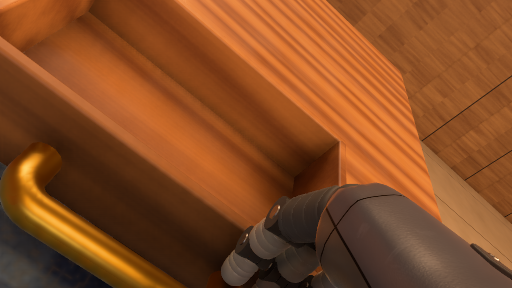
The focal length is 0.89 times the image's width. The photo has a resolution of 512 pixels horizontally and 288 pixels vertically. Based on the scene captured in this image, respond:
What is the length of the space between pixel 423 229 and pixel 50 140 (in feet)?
0.53

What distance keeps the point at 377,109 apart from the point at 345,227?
609 millimetres

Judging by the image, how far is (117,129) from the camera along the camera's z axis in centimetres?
19.7

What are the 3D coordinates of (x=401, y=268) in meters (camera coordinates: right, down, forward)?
(0.031, 0.026, 0.096)

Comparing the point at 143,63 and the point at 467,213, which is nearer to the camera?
the point at 143,63

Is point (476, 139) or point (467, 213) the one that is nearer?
point (467, 213)

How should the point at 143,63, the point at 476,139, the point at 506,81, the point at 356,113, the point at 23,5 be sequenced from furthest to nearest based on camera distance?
the point at 476,139
the point at 506,81
the point at 356,113
the point at 143,63
the point at 23,5

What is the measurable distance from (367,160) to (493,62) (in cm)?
317.6

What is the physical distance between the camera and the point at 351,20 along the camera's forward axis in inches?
127.76

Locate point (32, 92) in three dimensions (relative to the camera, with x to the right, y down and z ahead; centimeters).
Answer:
(-9.3, -2.1, 19.0)

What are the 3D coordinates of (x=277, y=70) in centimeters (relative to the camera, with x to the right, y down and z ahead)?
(2.5, -8.6, 53.3)

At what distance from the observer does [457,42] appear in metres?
3.21

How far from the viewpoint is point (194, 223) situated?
21.5 cm

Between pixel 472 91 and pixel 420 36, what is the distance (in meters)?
0.60

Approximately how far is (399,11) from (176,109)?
3153mm

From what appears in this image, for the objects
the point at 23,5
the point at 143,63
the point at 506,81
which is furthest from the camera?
the point at 506,81

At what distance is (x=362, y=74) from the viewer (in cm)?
77.0

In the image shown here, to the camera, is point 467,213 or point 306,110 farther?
point 467,213

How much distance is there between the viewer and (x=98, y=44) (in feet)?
1.03

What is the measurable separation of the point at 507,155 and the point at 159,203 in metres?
3.98

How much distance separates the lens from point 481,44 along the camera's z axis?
10.478 feet

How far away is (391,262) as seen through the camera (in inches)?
3.92

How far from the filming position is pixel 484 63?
3.26m
